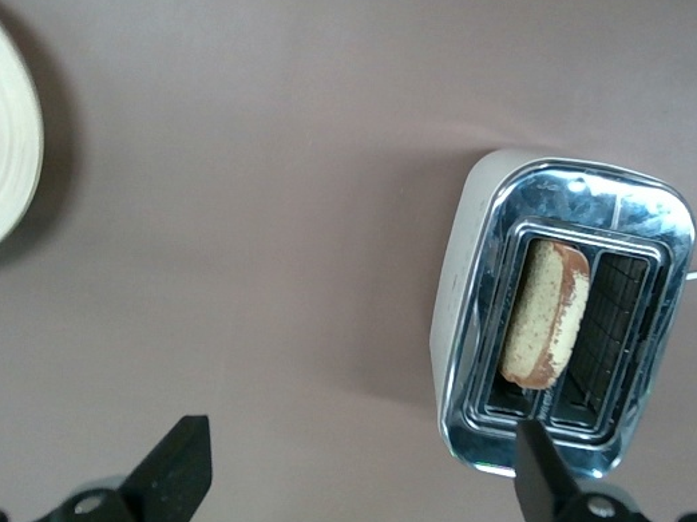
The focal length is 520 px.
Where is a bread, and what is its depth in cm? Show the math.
Position in the image: (547, 313)
Endpoints: (527, 388), (566, 245)
Size in the image = sqrt((566 - 527)^2 + (388 - 245)^2) = 148 px
Physical size ≈ 10.1 cm
Depth = focal length * physical size / size in the image = 520 * 10.1 / 148 = 35.5 cm
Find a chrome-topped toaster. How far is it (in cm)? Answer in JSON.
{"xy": [466, 281], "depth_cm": 37.5}
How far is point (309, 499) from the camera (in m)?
0.60
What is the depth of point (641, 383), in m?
0.38
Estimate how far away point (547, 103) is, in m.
0.51
